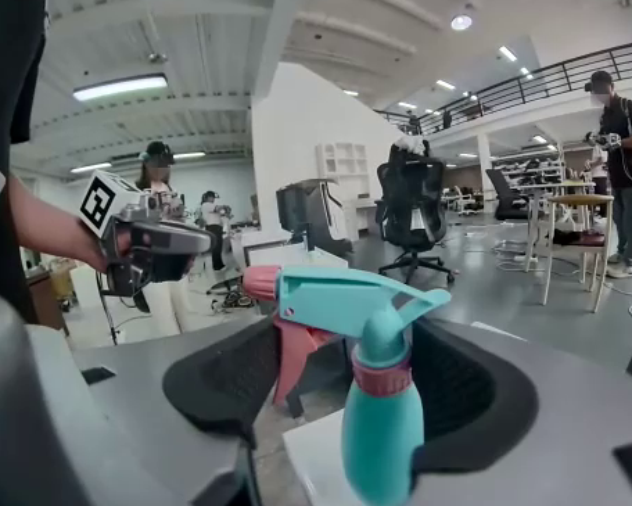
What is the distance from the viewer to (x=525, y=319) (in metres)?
0.90

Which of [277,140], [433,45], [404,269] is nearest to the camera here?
[404,269]

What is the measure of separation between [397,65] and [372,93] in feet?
6.18

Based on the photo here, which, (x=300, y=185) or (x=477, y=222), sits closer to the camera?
(x=300, y=185)

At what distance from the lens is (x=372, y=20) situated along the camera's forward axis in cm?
375.0

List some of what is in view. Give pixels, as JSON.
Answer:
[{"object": "spray bottle", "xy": [381, 431]}]

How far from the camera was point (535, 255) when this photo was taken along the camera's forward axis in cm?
152.7

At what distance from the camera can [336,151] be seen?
12.102 ft

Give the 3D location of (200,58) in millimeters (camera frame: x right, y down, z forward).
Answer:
(-1456, -2170, 1715)

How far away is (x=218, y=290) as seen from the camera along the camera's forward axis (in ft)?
9.82

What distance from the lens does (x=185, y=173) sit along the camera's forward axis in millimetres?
4474

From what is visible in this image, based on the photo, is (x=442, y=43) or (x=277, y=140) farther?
(x=442, y=43)

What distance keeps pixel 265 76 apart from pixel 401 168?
2033mm

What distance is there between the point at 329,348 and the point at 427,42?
9.13 m

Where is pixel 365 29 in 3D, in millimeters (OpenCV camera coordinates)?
(1283, -6592, 4066)

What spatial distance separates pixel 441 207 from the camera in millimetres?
1490

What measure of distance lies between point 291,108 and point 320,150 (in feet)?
3.04

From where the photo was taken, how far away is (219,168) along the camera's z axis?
4.78 metres
